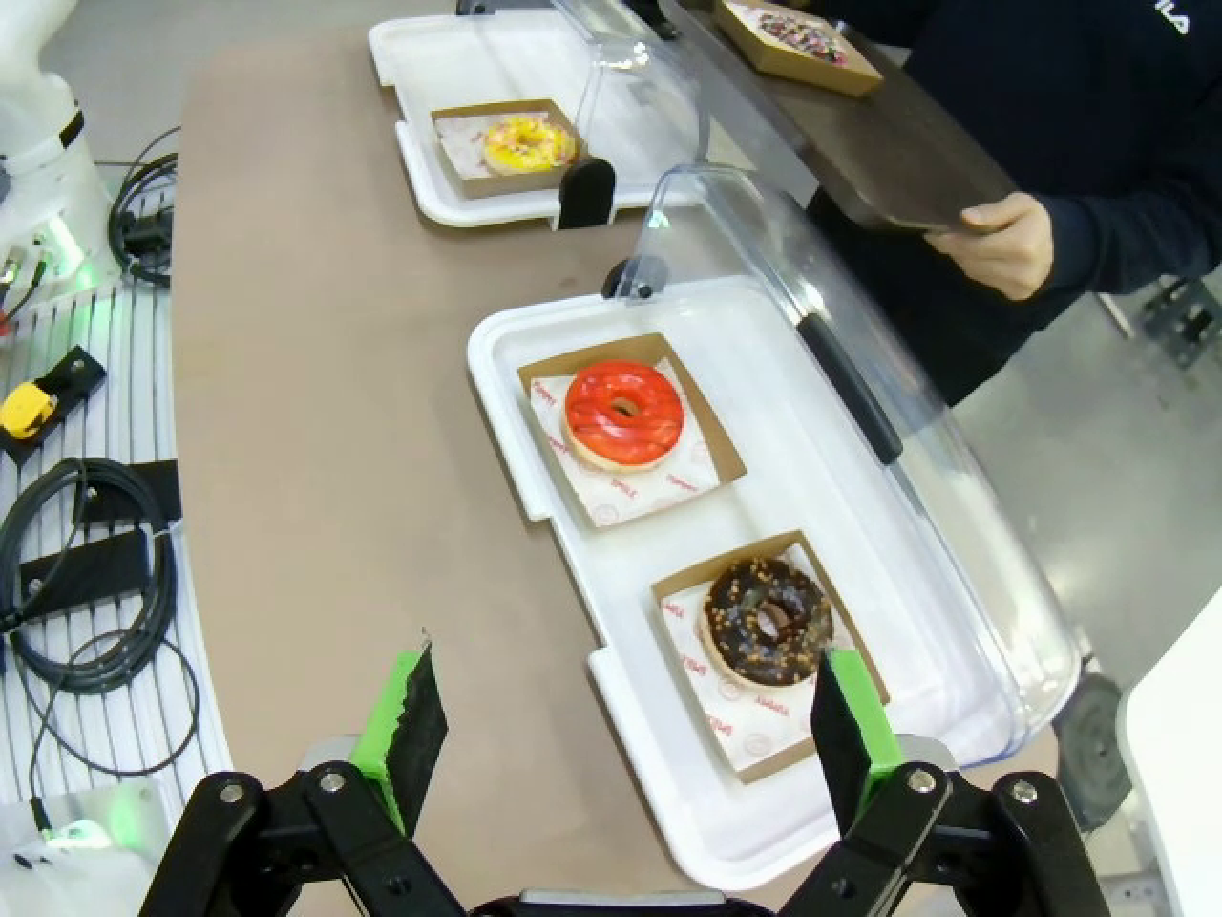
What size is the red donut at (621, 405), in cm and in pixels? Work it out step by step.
Actual span ≈ 8.7 cm
Opposite edges: (566, 416), (682, 416)
Apparent span = 682 - 566 = 116 px
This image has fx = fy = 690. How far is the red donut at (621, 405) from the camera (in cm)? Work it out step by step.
Distance from the camera = focal length * actual span / apparent span = 690 * 8.7 / 116 = 51.7 cm
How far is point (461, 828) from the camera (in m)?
0.378
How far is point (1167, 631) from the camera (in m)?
1.677
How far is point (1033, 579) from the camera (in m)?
0.347
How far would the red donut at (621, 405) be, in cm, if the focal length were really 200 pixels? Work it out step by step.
Distance from the camera = focal length * actual span / apparent span = 200 * 8.7 / 116 = 15.0 cm
